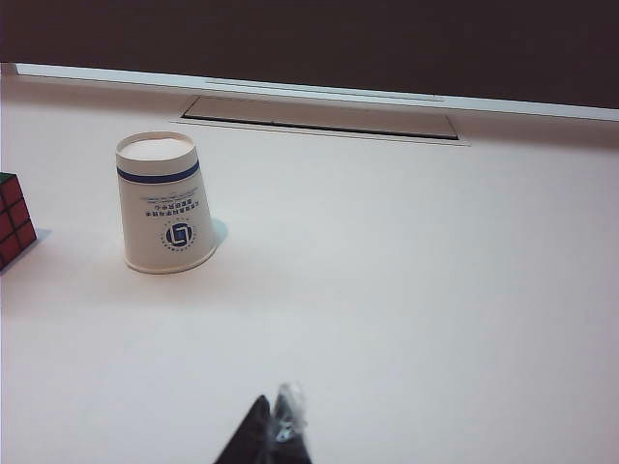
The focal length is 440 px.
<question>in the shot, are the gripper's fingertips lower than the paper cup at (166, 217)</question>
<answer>yes</answer>
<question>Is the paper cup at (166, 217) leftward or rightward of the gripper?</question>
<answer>left</answer>
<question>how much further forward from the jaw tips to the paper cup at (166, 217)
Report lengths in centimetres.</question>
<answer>20.3</answer>
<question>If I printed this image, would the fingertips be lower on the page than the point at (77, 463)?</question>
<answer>no</answer>
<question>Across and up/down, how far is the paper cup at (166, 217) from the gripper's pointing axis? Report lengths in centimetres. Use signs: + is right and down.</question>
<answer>(-9.9, 7.1)</answer>
